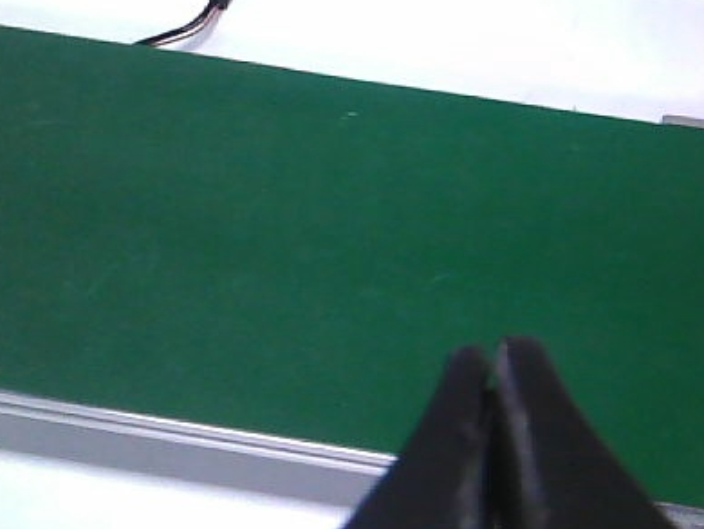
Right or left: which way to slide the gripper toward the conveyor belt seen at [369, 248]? Left
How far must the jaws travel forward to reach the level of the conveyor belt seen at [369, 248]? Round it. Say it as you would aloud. Nineteen centimetres
